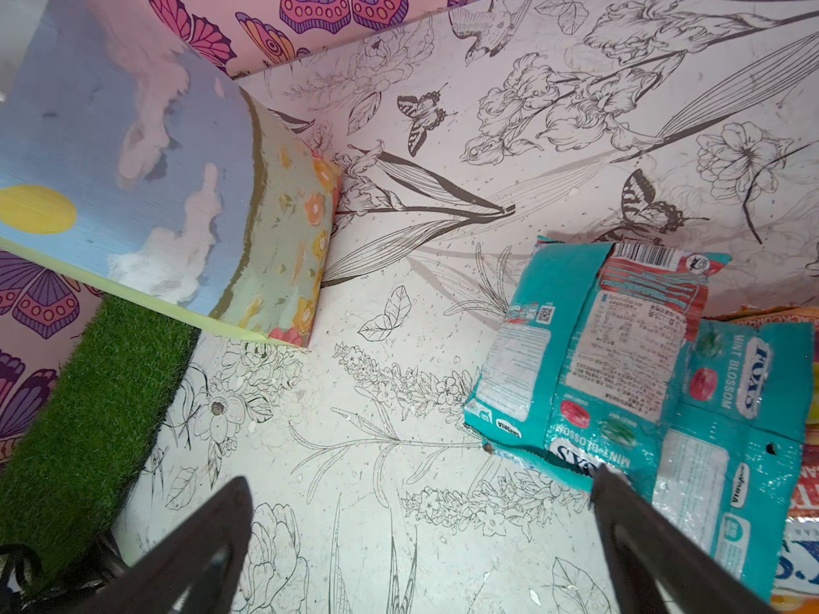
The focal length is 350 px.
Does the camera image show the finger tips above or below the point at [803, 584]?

In the camera image, the finger tips are above the point at [803, 584].

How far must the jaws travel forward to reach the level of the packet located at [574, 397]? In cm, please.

Approx. 9.3 cm.

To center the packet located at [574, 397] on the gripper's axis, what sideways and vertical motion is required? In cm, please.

The in-plane displacement from the gripper axis to the packet located at [574, 397] amounts to 9.2 cm to the right and 5.1 cm down.

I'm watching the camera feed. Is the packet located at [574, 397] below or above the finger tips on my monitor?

The packet located at [574, 397] appears above the finger tips in the shot.

